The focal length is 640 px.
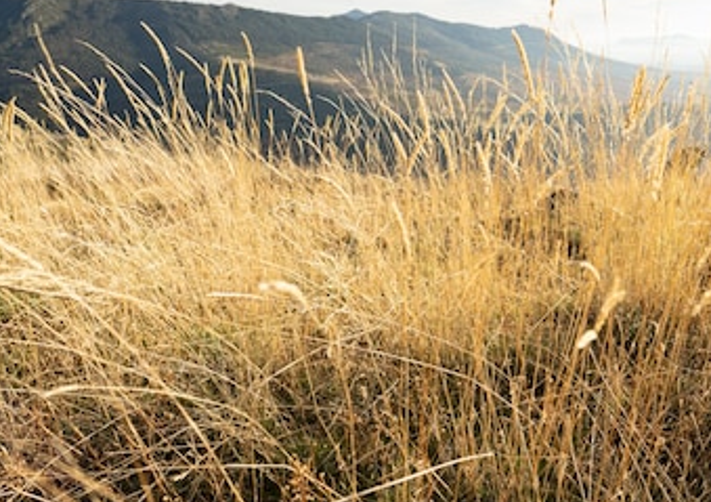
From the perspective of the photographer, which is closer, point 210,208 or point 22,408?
point 22,408

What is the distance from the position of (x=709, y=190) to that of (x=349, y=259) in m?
1.60

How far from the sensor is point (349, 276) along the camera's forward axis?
2.64m

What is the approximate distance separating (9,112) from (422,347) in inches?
103

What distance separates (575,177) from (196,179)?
212 cm

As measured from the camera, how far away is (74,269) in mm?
2606

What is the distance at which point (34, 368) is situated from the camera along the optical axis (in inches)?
86.9

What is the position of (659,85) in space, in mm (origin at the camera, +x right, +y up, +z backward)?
(1132, 618, -2215)

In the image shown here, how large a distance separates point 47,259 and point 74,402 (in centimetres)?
90

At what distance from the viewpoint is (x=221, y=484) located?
1627mm

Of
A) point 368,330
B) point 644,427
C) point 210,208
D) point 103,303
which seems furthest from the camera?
point 210,208

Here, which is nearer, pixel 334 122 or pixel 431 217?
pixel 431 217

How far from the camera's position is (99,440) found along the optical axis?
6.17 feet

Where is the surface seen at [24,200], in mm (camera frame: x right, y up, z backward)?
(-1607, 265, -3501)

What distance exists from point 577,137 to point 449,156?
535mm

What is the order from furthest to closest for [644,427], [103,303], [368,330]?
[103,303] → [368,330] → [644,427]

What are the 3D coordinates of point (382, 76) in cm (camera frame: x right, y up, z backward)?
(15, 91, -333)

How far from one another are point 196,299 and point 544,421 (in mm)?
1194

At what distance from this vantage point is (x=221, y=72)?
2.90 meters

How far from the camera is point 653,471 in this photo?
134cm

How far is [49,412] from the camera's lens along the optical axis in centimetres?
196

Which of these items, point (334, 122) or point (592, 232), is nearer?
point (592, 232)

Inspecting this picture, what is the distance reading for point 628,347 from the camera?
7.02 ft
